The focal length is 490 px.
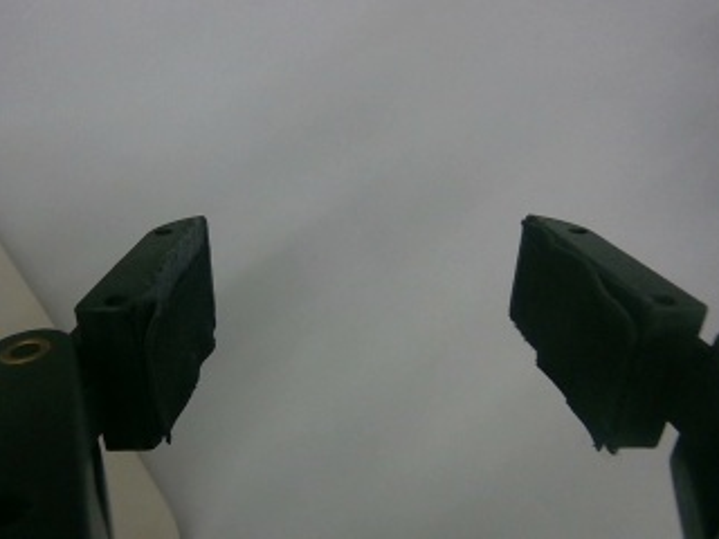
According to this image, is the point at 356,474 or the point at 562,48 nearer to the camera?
the point at 356,474

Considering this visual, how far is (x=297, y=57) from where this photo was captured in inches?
9.33

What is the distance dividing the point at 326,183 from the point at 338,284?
48 mm

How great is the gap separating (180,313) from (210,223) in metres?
0.141

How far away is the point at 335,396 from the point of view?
0.699 ft

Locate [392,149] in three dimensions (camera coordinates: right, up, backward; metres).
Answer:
(0.015, 0.058, -0.235)

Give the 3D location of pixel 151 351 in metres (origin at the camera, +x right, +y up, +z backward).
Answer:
(-0.032, -0.013, -0.074)

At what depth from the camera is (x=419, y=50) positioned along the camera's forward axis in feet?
0.803

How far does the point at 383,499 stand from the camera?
0.684 ft

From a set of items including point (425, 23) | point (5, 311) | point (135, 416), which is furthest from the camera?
point (425, 23)

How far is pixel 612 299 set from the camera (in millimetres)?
80

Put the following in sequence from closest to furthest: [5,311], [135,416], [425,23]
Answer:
[135,416] → [5,311] → [425,23]

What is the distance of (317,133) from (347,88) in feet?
0.091

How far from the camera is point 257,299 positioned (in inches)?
8.50

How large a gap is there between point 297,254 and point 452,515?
13.2 centimetres

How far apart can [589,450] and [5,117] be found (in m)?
0.308

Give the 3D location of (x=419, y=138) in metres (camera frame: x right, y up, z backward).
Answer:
(0.028, 0.064, -0.237)

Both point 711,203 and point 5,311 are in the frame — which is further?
point 711,203

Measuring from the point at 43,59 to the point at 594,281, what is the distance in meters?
0.257

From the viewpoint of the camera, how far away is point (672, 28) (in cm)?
26.3

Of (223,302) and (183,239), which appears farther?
(223,302)

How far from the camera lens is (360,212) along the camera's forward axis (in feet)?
0.747

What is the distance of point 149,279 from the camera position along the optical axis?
0.078m
